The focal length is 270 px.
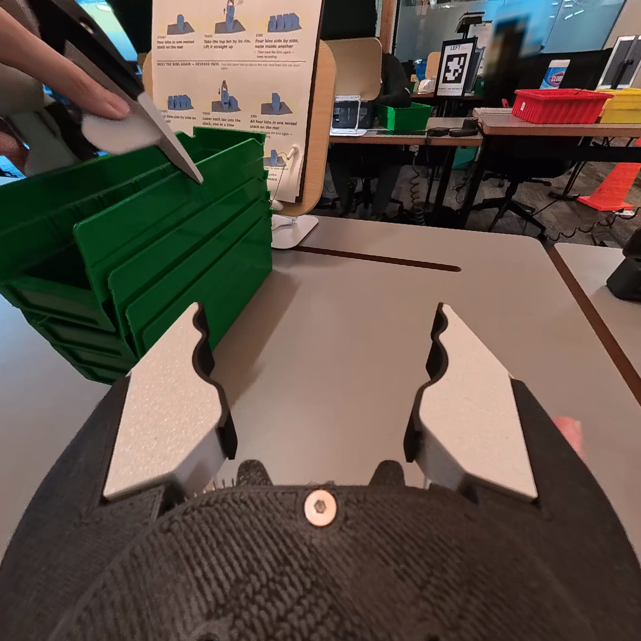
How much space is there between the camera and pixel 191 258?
26.0 centimetres

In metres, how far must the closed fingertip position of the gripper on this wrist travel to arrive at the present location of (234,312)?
0.249

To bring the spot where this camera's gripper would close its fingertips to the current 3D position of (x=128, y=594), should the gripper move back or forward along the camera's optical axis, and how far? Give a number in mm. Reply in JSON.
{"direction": "back", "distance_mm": 113}

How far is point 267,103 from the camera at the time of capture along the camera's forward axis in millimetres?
408

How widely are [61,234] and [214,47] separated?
393mm

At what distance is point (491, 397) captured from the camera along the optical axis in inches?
3.01

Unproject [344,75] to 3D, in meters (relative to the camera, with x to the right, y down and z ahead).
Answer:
(0.121, -1.222, 1.340)

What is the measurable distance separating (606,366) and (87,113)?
21.03 inches

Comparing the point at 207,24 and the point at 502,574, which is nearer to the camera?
the point at 502,574

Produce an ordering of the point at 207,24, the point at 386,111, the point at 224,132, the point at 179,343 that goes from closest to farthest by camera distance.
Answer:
1. the point at 179,343
2. the point at 224,132
3. the point at 207,24
4. the point at 386,111

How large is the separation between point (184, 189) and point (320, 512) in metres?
0.272

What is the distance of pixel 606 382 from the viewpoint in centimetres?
29.3

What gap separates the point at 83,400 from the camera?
0.290 metres

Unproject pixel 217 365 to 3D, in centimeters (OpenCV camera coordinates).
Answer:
(-12.3, 5.4, 32.2)

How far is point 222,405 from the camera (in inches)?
2.90

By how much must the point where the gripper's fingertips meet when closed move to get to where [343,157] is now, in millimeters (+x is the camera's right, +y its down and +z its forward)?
(141, -993, 1509)

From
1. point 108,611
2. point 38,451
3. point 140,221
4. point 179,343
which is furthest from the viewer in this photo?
point 38,451

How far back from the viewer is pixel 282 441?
0.833 feet

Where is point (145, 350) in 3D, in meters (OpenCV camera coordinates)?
(-0.150, 0.026, 0.230)

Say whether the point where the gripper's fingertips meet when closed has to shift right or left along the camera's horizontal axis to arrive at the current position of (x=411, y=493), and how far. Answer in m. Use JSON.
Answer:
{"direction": "right", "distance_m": 0.017}

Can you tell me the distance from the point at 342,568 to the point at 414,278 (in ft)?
1.463

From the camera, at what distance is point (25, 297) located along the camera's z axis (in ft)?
0.673

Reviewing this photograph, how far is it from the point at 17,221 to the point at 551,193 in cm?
376.4

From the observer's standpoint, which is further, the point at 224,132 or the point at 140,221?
the point at 224,132

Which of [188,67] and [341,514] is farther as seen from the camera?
[188,67]

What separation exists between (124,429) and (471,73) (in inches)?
109.56

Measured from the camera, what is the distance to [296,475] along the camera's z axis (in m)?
0.232
